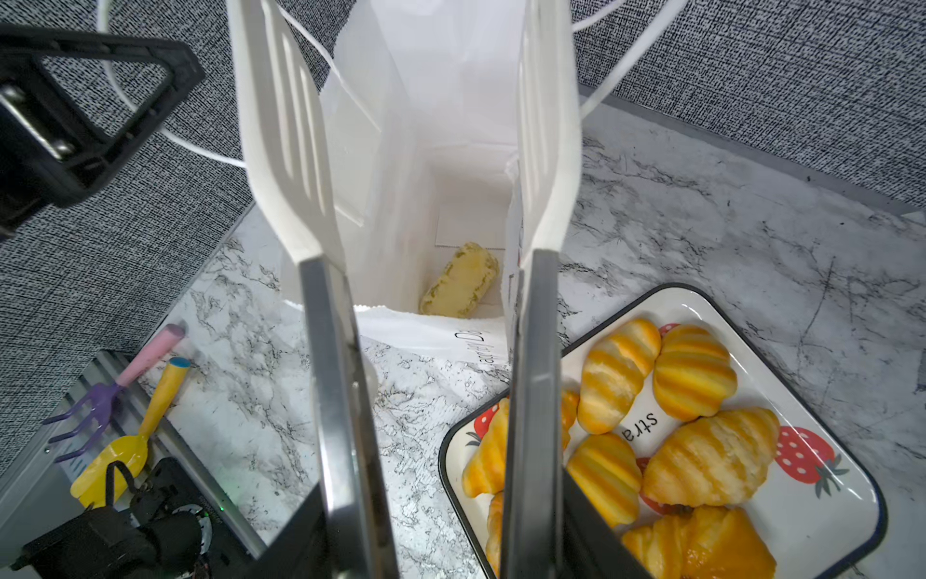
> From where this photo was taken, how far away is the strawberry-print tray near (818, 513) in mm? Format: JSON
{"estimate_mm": 306}
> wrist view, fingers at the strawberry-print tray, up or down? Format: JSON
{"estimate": "down"}
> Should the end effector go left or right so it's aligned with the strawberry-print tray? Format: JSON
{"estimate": "right"}
